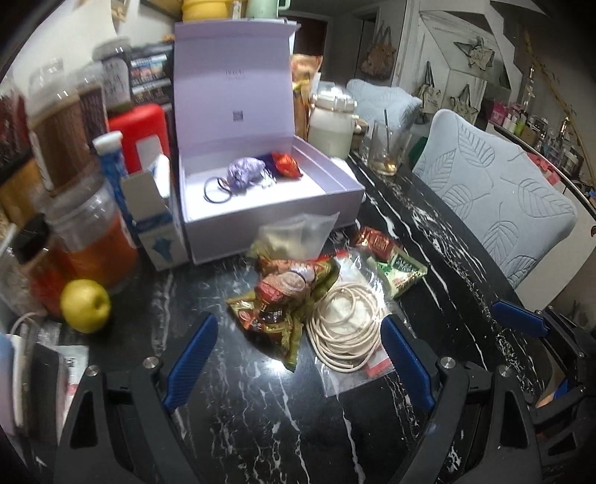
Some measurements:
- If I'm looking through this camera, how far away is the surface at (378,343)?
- 16.6 centimeters
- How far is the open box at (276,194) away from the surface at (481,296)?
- 34.7 centimeters
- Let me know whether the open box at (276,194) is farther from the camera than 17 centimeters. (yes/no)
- yes
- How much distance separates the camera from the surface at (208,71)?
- 28.4 centimeters
